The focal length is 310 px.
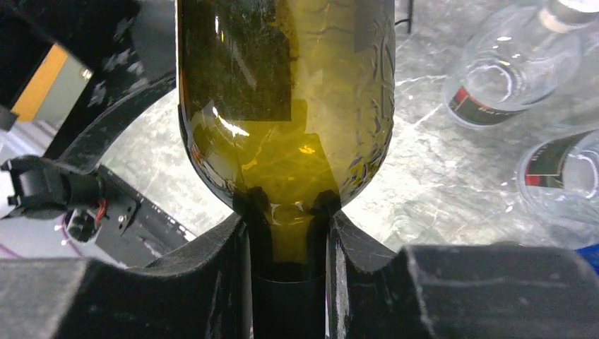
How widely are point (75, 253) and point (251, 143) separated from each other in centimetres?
63.9

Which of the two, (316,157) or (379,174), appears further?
(379,174)

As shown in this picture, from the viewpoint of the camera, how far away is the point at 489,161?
15.33 inches

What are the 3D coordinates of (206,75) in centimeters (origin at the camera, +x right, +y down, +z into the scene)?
(-2.9, -2.8, 9.1)

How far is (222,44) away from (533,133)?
0.423m

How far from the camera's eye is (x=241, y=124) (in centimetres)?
9.0

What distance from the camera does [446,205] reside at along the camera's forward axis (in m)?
0.400

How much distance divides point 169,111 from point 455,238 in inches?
19.04

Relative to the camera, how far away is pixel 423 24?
1.367ft

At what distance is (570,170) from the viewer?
0.268m

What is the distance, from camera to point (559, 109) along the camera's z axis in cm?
37.1

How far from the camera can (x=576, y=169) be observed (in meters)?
0.264

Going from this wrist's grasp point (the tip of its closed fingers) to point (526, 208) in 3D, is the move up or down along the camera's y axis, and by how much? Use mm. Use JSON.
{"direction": "down", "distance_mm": 32}

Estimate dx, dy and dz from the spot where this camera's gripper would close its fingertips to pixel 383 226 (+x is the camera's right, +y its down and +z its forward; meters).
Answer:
(0.114, 0.061, 0.271)

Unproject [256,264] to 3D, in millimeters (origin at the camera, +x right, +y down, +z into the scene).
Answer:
(-18, 35, 110)

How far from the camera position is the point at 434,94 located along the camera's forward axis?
1.344ft

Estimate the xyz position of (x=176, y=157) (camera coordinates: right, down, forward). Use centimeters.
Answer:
(-21.7, -1.7, 51.4)

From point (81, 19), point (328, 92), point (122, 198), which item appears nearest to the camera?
point (328, 92)

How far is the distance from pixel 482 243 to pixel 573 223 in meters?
0.103

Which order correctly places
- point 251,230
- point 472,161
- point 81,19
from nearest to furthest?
point 251,230
point 81,19
point 472,161

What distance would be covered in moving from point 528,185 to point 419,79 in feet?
0.607

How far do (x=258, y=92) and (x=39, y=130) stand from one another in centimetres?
72.5

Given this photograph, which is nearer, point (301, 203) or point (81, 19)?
point (301, 203)

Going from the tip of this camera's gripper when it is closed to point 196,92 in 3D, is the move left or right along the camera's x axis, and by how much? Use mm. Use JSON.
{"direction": "left", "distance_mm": 28}

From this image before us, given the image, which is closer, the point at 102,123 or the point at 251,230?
the point at 251,230

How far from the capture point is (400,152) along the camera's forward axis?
16.48 inches

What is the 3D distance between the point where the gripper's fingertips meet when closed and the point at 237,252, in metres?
0.054
